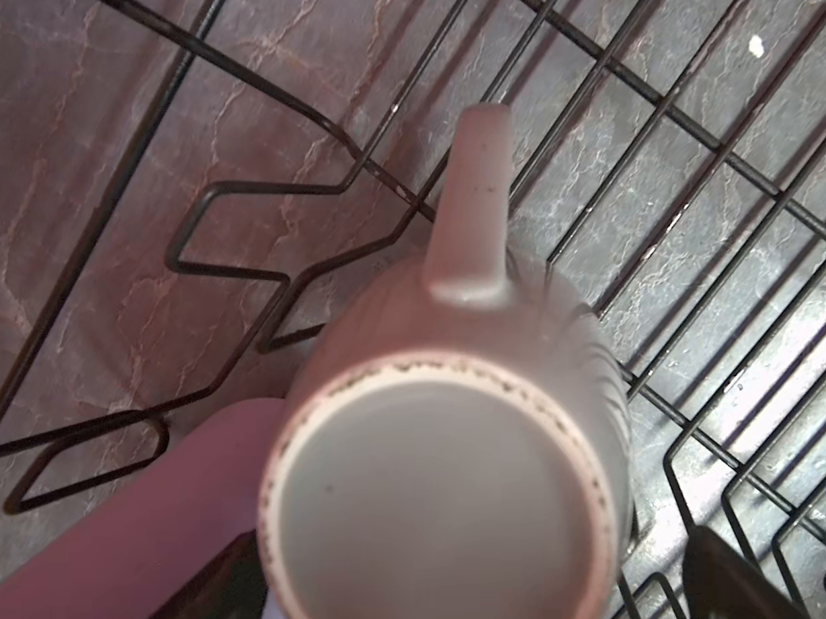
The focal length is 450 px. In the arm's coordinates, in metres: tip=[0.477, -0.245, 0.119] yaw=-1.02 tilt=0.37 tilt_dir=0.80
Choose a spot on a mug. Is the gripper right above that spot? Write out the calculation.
Mug: pixel (445, 499)
Going straight down, the gripper lands at: (475, 551)
Gap right in the picture ≈ -0.002 m
Gap up in the picture ≈ 0.026 m
Picture right, in the arm's axes = (cos(yaw), sin(yaw)) = (cos(-1.02), sin(-1.02)) = (0.523, -0.852)
Picture up, in the arm's axes = (-sin(yaw), cos(yaw)) = (0.852, 0.523)
Move = gap right × picture right + gap up × picture up = -0.002 × (0.523, -0.852) + 0.026 × (0.852, 0.523) = (0.021, 0.015) m
Target = tip + move = (0.477, -0.245) + (0.021, 0.015) = (0.498, -0.230) m
Length of the move = √(0.021² + 0.015²) = 0.026 m
Lined up (within 0.02 m)? 0.026 ≥ 0.02, so no
